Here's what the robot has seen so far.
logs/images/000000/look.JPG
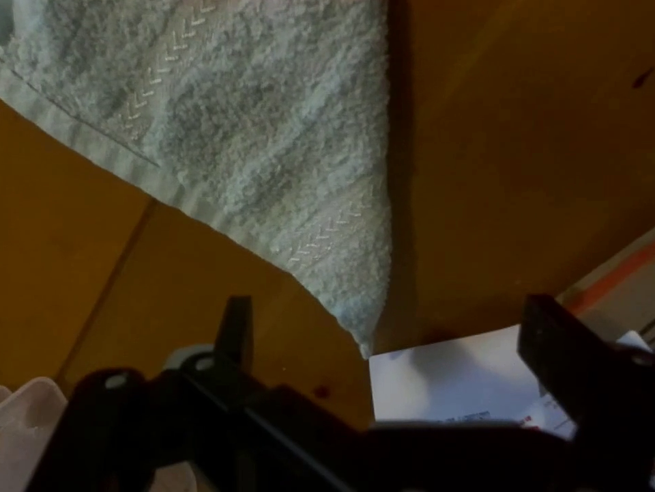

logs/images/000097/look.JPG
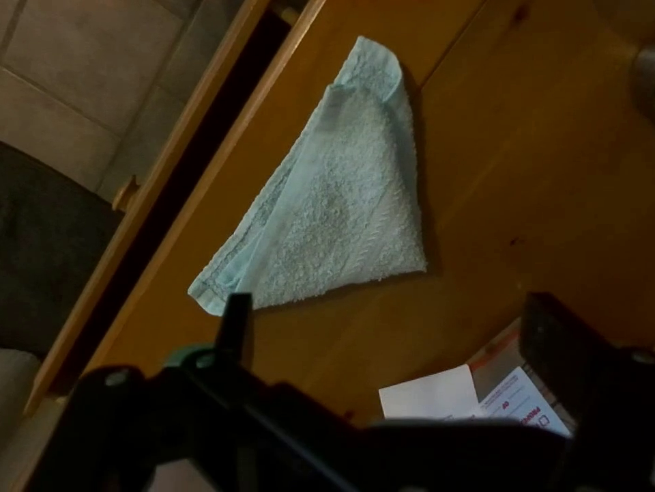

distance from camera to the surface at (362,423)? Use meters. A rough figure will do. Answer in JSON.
{"estimate_m": 0.45}
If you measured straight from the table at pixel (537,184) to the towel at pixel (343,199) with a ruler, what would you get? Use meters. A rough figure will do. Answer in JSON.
{"estimate_m": 0.14}
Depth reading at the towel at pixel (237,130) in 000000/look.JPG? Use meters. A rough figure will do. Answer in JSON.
{"estimate_m": 0.21}
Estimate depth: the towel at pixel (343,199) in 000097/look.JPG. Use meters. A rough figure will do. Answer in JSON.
{"estimate_m": 0.36}
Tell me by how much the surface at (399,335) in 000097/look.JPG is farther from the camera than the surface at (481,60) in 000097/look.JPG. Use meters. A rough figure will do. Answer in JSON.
{"estimate_m": 0.08}
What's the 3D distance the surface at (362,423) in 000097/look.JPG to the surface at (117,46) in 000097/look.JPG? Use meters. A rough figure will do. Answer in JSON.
{"estimate_m": 1.08}
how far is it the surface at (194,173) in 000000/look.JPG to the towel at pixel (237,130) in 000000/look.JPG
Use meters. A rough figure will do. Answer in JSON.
{"estimate_m": 0.03}
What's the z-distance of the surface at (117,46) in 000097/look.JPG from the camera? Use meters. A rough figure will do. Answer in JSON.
{"estimate_m": 1.16}
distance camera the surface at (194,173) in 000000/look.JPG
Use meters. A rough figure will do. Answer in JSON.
{"estimate_m": 0.22}
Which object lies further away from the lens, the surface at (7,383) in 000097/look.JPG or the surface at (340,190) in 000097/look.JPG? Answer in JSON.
{"estimate": "surface at (7,383) in 000097/look.JPG"}
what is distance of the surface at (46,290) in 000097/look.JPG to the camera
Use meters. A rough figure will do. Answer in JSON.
{"estimate_m": 1.37}
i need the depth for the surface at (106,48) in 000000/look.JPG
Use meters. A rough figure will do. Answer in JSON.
{"estimate_m": 0.19}
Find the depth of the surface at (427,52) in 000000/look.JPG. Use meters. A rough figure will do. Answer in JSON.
{"estimate_m": 0.19}
